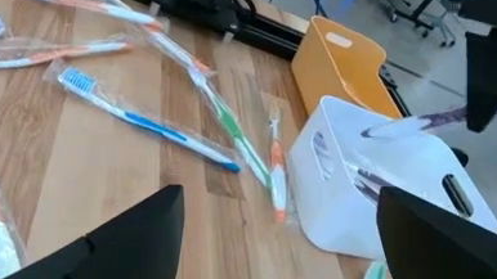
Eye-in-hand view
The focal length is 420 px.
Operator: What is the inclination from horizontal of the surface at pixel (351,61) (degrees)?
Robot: 80
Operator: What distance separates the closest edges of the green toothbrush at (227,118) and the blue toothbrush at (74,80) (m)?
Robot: 0.04
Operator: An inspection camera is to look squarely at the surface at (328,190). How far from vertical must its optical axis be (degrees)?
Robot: 86
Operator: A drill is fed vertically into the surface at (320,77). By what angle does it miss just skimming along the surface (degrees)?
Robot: 2
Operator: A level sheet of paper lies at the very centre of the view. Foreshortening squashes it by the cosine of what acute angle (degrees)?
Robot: 54
